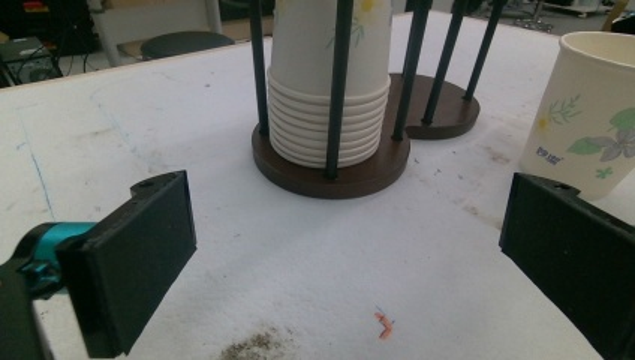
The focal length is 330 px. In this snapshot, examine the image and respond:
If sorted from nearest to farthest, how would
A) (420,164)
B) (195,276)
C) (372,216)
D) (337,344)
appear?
(337,344)
(195,276)
(372,216)
(420,164)

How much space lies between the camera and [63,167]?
207 millimetres

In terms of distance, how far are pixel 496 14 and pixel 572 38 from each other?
6.2cm

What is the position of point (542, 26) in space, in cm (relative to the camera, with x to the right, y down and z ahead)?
(205.3, -140.2, 294.0)

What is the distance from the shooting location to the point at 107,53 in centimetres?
147.7

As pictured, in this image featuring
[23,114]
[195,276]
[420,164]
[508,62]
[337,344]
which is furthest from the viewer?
[508,62]

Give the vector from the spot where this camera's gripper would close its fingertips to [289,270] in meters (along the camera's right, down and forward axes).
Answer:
(-0.023, 0.034, 0.037)

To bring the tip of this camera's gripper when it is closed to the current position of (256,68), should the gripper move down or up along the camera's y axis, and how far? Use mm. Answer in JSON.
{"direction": "up", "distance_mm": 74}

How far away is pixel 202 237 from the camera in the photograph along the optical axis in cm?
16.4

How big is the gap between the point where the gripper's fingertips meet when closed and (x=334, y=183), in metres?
0.072

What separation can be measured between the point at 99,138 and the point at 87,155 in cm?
2.2

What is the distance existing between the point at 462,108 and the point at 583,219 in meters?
0.214

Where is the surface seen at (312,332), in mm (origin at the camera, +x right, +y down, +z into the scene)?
(-2, 60, 128)

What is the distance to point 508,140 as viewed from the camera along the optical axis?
0.252m

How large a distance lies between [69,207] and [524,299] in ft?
0.771

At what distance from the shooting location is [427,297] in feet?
0.465

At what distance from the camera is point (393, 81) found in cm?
30.8

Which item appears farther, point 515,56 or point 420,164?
point 515,56

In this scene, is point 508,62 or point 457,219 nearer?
point 457,219

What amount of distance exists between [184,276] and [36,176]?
0.439ft

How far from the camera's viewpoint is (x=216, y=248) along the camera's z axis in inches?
6.27

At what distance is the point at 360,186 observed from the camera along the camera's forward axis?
0.189 m

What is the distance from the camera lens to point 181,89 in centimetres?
30.6

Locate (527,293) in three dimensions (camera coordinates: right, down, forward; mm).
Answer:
(94, 51, 145)

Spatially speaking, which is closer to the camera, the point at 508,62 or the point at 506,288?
the point at 506,288

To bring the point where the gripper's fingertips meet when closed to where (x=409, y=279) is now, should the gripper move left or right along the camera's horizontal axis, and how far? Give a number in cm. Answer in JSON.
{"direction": "right", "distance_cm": 3.3}

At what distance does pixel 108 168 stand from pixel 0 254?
0.229ft
